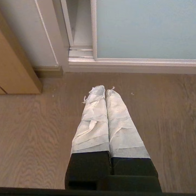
<question>For my depth test, please say which of the white wall seen at (21,32) and the point at (128,94) is the farther object.</question>
<answer>the point at (128,94)</answer>
<question>For my depth test, please say which of the point at (5,72) and the point at (147,119) is the farther object.</question>
<answer>the point at (147,119)</answer>
<question>From the camera's point of view, is the point at (94,68) more than 47 cm away?</question>
<answer>yes</answer>
